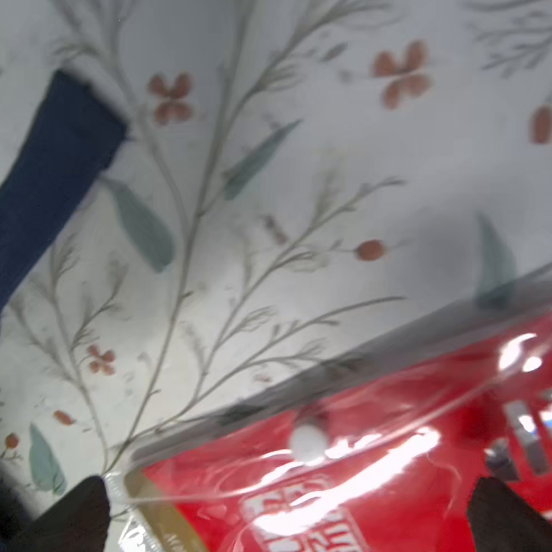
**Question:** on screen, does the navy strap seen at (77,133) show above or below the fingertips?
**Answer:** In the image, the navy strap seen at (77,133) is above the fingertips.

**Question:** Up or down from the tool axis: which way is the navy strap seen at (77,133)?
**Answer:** It's up.

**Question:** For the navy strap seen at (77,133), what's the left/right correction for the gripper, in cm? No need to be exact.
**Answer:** 6 cm to the left.

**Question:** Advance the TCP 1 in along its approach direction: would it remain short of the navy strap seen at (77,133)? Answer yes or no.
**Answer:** Yes

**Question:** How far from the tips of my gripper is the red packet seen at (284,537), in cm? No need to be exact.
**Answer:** That's about 5 cm.

